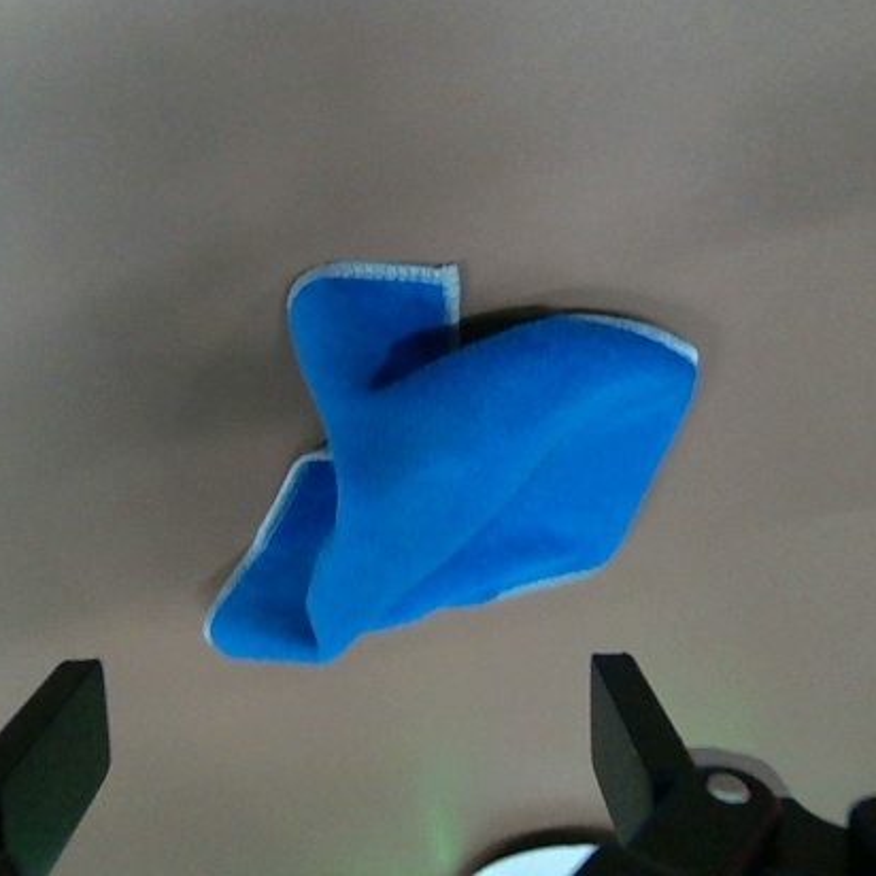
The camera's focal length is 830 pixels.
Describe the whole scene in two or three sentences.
A crumpled blue cloth with pale stitched edges lies on a plain greyish-beige surface. Dark gripper fingers reach in from the lower left and lower right. Part of a white, rounded object with a dark rim shows at the bottom edge.

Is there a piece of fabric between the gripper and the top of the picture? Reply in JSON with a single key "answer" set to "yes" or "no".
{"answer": "yes"}

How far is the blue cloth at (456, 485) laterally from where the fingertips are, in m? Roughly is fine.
right by 0.03

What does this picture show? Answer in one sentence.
It shows a folded, rumpled blue cloth on a plain surface, seen from above with a dark gripper at the lower edge.

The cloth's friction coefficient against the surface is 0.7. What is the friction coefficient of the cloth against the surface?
It is 0.7.

